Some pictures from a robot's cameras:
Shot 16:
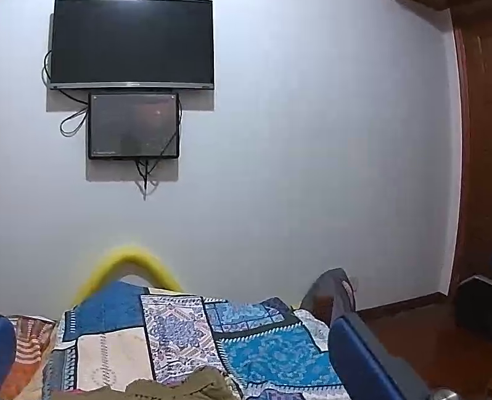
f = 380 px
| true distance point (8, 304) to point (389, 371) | 1.83 m |
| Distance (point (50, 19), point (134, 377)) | 1.55 m |
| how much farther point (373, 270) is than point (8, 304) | 0.71 m |
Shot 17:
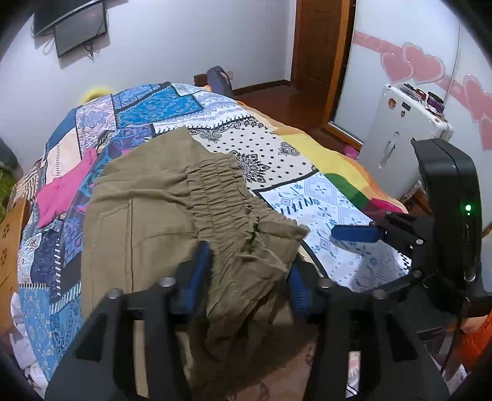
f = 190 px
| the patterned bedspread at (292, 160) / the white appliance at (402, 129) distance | 0.71 m |
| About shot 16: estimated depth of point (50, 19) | 1.42 m |
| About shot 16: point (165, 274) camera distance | 1.72 m |
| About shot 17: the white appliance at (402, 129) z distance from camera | 0.59 m |
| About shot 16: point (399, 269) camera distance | 2.28 m |
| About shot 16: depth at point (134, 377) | 0.72 m |
